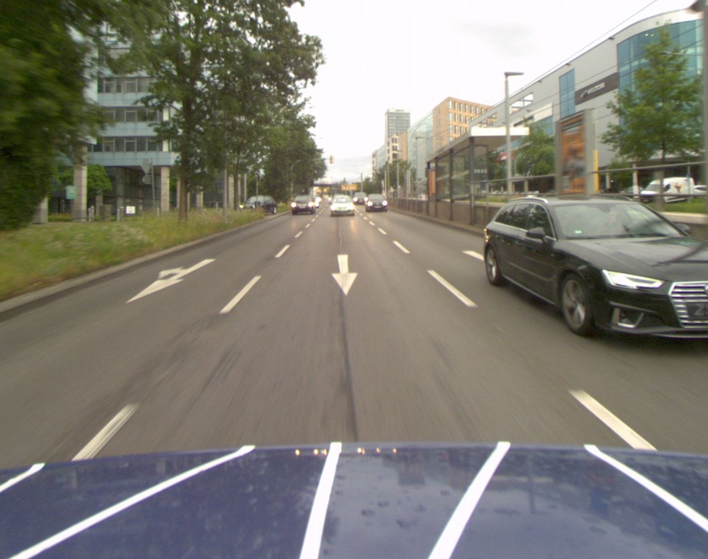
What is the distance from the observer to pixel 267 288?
29.8 feet

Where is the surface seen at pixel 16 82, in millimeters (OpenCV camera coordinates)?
(-5215, -2999, 7036)

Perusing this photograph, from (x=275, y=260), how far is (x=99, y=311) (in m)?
5.43

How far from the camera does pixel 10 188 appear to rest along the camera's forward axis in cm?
1750

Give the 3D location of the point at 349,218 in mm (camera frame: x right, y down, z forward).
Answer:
(-385, -4101, 32746)

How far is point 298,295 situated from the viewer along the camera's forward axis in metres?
8.33

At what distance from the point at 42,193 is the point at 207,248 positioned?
9.73 m

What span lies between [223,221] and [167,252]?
899 centimetres

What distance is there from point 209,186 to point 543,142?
2162 inches

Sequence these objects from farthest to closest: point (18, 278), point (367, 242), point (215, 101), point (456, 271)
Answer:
point (215, 101) > point (367, 242) > point (456, 271) > point (18, 278)

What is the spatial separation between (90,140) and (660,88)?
45753mm

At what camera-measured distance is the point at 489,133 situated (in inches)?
759

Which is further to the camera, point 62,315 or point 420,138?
point 420,138

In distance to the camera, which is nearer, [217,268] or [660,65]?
[217,268]

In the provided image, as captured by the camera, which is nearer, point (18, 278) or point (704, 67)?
point (704, 67)

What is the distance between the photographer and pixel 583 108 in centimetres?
7003

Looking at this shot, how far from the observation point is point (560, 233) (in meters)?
7.97

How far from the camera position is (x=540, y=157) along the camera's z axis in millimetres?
58756

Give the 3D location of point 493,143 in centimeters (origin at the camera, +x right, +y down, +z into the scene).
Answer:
(586, -581, 2061)

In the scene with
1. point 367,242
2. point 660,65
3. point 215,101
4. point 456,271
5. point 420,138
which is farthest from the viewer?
point 660,65

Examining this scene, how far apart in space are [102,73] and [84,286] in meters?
4.19

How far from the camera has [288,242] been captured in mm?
17094

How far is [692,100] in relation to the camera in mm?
35668
